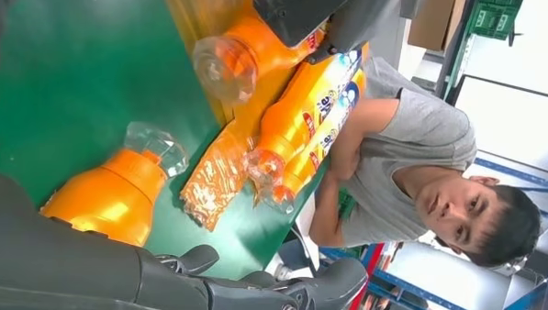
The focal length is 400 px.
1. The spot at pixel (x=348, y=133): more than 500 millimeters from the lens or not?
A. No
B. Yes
B. Yes
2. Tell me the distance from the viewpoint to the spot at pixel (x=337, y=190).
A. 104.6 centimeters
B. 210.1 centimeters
A. 104.6 centimeters
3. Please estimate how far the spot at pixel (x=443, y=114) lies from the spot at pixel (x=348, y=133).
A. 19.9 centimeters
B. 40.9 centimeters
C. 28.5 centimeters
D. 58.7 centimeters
A. 19.9 centimeters
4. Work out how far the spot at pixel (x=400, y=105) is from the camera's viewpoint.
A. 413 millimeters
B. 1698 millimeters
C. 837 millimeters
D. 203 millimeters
C. 837 millimeters
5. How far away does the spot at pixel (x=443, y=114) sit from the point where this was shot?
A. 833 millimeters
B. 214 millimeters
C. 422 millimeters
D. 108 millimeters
A. 833 millimeters
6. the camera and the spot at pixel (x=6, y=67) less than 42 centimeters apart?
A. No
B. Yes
B. Yes
